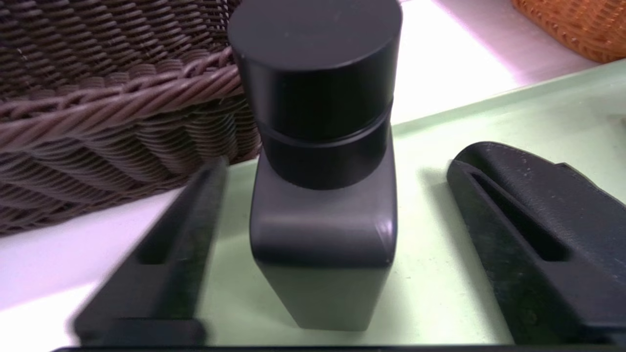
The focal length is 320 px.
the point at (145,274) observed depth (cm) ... 7
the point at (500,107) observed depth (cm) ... 23
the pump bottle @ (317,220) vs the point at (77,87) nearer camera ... pump bottle @ (317,220)
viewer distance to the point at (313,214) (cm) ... 7
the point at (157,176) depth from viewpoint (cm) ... 18
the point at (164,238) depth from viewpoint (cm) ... 8
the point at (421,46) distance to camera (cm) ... 28
